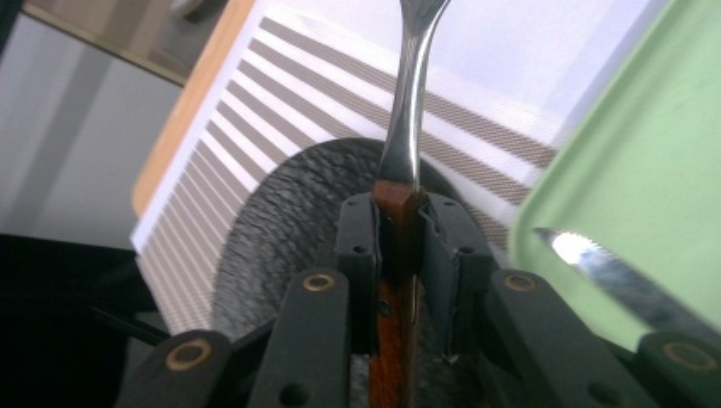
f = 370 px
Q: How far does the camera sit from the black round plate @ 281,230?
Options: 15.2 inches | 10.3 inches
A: 10.3 inches
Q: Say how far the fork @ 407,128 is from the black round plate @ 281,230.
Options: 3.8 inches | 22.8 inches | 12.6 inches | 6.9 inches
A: 6.9 inches
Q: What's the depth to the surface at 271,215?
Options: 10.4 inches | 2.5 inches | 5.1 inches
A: 10.4 inches
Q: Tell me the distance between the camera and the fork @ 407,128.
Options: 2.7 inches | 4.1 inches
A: 4.1 inches
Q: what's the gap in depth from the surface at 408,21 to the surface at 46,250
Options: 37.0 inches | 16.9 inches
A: 37.0 inches
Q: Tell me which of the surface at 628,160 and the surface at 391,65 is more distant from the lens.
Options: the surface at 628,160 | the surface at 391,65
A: the surface at 391,65
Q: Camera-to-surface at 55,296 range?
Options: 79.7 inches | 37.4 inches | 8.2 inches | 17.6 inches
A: 37.4 inches
